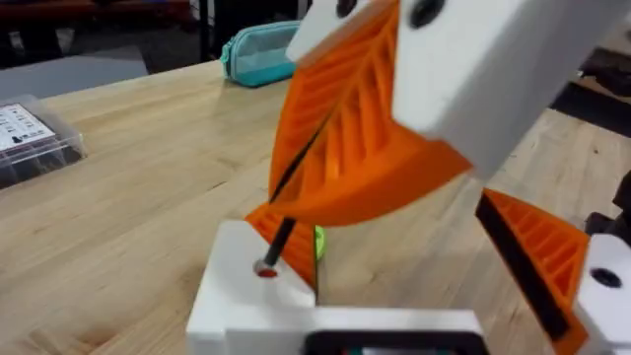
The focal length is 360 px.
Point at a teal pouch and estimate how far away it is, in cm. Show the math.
Position in the image: (258, 51)
Opposite edges: (257, 25), (268, 84)
Span in the image = √((268 - 257)² + (84 - 25)²) = 60 px
Physical span ≈ 10.5 cm
Distance from the camera = focal length · physical span / span in the image = 360 · 10.5 / 60 = 63.0 cm
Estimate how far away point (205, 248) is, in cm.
35.5
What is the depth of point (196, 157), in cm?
47.0
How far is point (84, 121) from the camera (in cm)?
49.8
